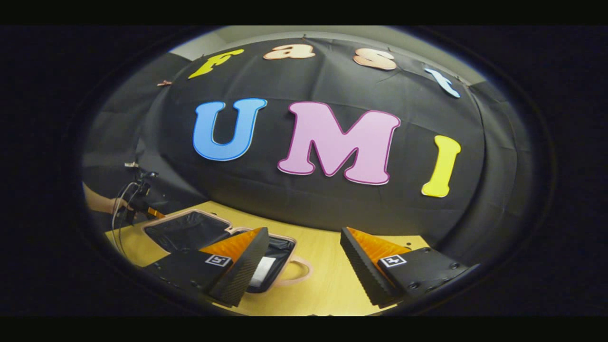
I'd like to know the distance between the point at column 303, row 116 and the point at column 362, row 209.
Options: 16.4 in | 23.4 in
16.4 in

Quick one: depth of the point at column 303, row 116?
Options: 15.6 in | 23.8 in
15.6 in

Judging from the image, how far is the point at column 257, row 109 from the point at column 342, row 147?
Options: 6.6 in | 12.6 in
12.6 in

